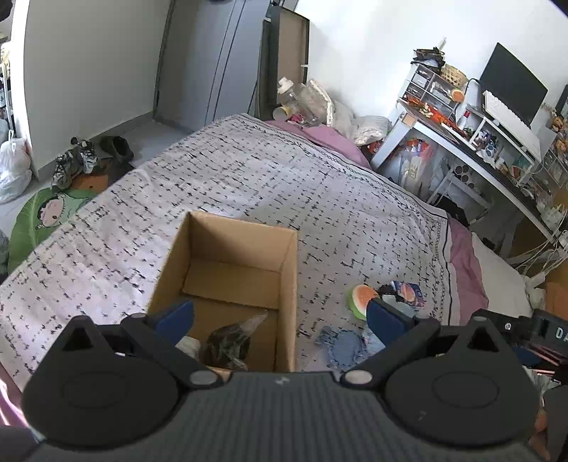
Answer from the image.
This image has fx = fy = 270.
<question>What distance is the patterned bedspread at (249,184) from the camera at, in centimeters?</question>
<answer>55.6</answer>
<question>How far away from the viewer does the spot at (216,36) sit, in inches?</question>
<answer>42.4</answer>
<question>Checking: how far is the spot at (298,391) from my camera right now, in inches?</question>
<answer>2.2</answer>
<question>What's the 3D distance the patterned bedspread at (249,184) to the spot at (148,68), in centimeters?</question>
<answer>134.4</answer>
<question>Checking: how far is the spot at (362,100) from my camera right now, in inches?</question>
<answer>41.5</answer>
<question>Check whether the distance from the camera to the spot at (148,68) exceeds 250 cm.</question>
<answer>no</answer>
